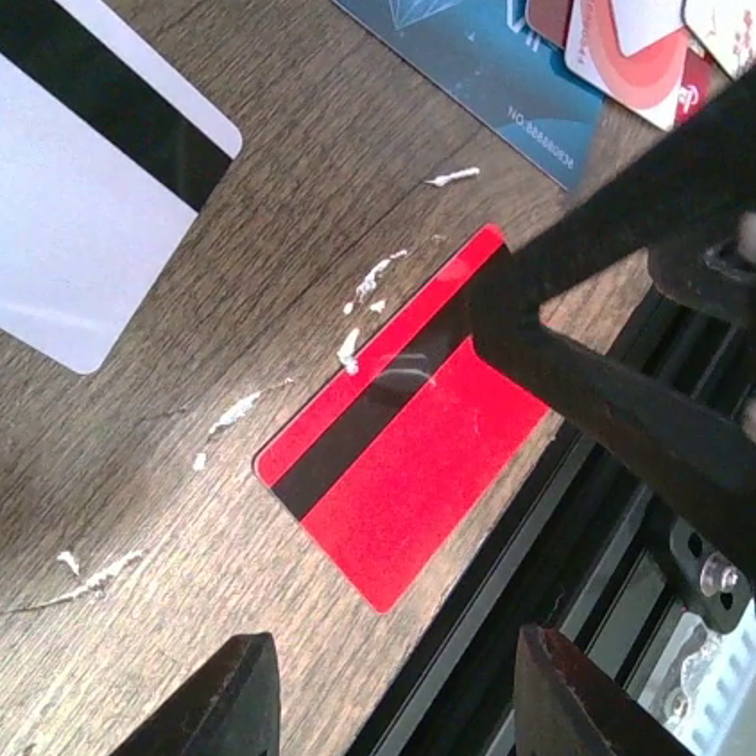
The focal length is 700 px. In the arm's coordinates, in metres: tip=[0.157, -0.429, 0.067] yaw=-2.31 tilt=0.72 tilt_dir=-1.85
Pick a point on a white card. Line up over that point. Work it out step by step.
White card: at (728, 17)
Where the gripper would land: (218, 562)
Gap right in the picture ≈ 0.177 m
Gap up in the picture ≈ 0.144 m
Picture right, in the arm's axes = (cos(yaw), sin(yaw)) = (cos(-2.31), sin(-2.31)) = (-0.674, -0.739)
Picture up, in the arm's axes = (-sin(yaw), cos(yaw)) = (0.739, -0.674)
Move = gap right · picture right + gap up · picture up = 0.177 · (-0.674, -0.739) + 0.144 · (0.739, -0.674) = (-0.013, -0.228) m
New position = tip + move = (0.157, -0.429) + (-0.013, -0.228) = (0.144, -0.657) m
Length of the move = √((-0.013)² + (-0.228)²) = 0.228 m
Lined up before moving (within 0.02 m)? 0.228 ≥ 0.02, so no
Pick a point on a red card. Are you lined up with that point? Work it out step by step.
Red card: at (393, 452)
Where the gripper would land: (218, 562)
Gap right in the picture ≈ 0.044 m
Gap up in the picture ≈ 0.017 m
Picture right, in the arm's axes = (cos(yaw), sin(yaw)) = (cos(-2.31), sin(-2.31)) = (-0.674, -0.739)
Picture up, in the arm's axes = (-sin(yaw), cos(yaw)) = (0.739, -0.674)
Move = gap right · picture right + gap up · picture up = 0.044 · (-0.674, -0.739) + 0.017 · (0.739, -0.674) = (-0.017, -0.044) m
New position = tip + move = (0.157, -0.429) + (-0.017, -0.044) = (0.140, -0.473) m
Length of the move = √((-0.017)² + (-0.044)²) = 0.047 m
Lined up (within 0.02 m)? 0.047 ≥ 0.02, so no
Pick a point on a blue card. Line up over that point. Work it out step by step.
Blue card: at (464, 34)
Where the gripper would land: (218, 562)
Gap right in the picture ≈ 0.063 m
Gap up in the picture ≈ 0.113 m
Picture right, in the arm's axes = (cos(yaw), sin(yaw)) = (cos(-2.31), sin(-2.31)) = (-0.674, -0.739)
Picture up, in the arm's axes = (-sin(yaw), cos(yaw)) = (0.739, -0.674)
Move = gap right · picture right + gap up · picture up = 0.063 · (-0.674, -0.739) + 0.113 · (0.739, -0.674) = (0.041, -0.123) m
New position = tip + move = (0.157, -0.429) + (0.041, -0.123) = (0.198, -0.552) m
Length of the move = √(0.041² + (-0.123)²) = 0.130 m
Lined up before moving (within 0.02 m)? 0.130 ≥ 0.02, so no
